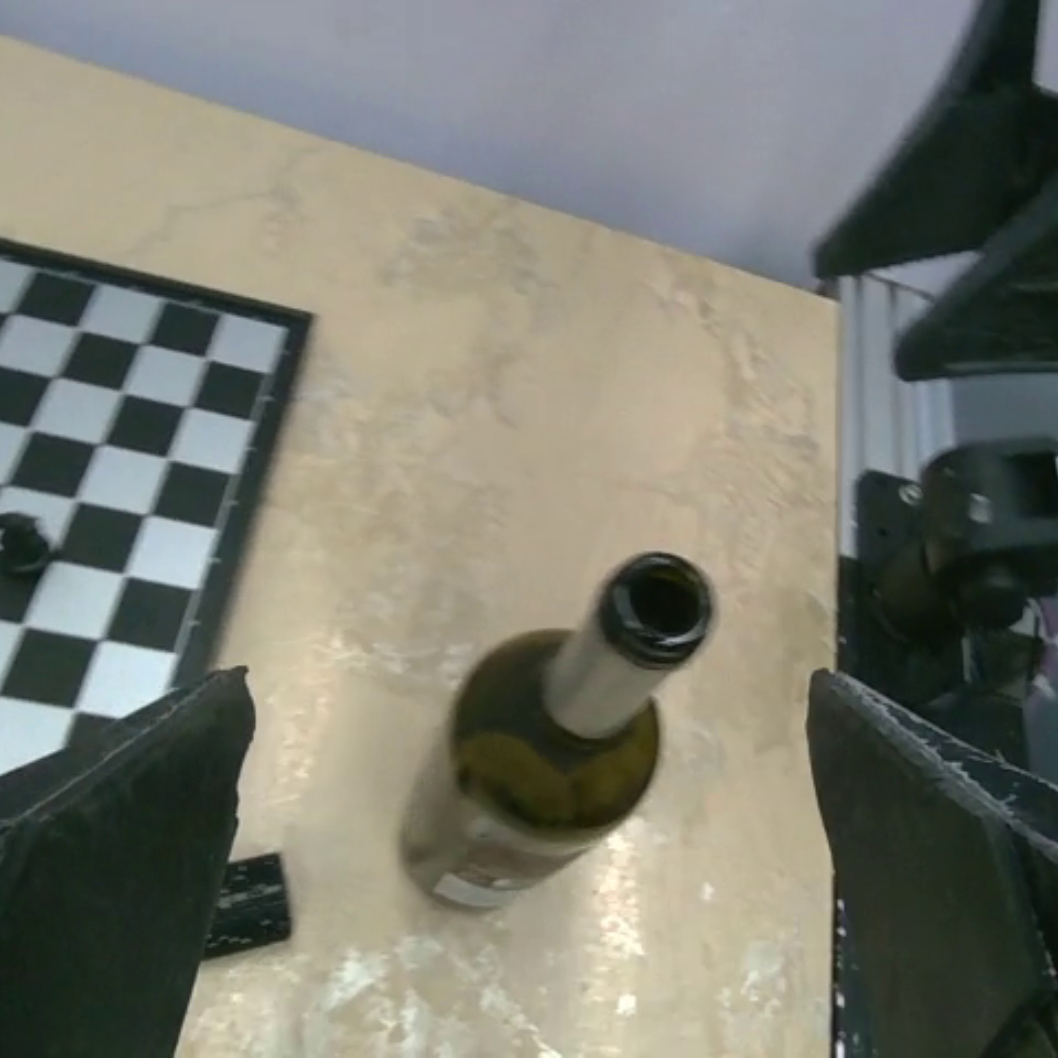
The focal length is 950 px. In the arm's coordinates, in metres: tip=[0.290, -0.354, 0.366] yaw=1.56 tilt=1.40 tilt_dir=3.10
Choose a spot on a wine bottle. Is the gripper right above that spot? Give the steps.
Wine bottle: pixel (547, 748)
Where the gripper would land: (390, 975)
Gap right in the image ≈ 0.032 m
Gap up in the image ≈ 0.041 m
Image right, in the arm's axes = (cos(yaw), sin(yaw)) = (cos(1.56), sin(1.56)) = (0.011, 1.000)
Image up, in the arm's axes = (-sin(yaw), cos(yaw)) = (-1.000, 0.011)
Move = gap right × image right + gap up × image up = 0.032 × (0.011, 1.000) + 0.041 × (-1.000, 0.011) = (-0.041, 0.032) m
New position = tip + move = (0.290, -0.354) + (-0.041, 0.032) = (0.249, -0.322) m
Length of the move = √((-0.041)² + 0.032²) = 0.052 m
Lined up (within 0.02 m)? 0.052 ≥ 0.02, so no
